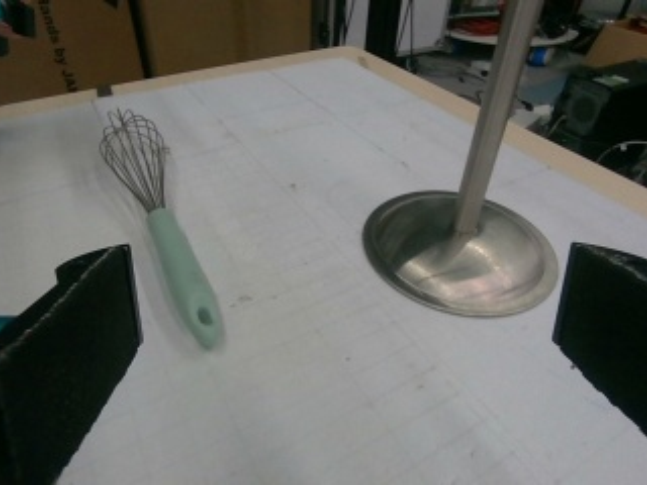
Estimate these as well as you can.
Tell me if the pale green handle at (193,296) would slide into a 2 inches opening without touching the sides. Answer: Yes.
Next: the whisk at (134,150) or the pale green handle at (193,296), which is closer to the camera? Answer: The pale green handle is nearer the lens.
